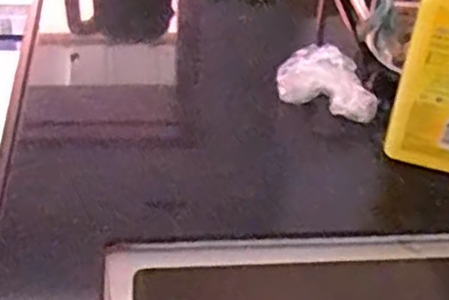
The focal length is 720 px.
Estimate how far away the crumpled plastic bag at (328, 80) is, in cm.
76.9
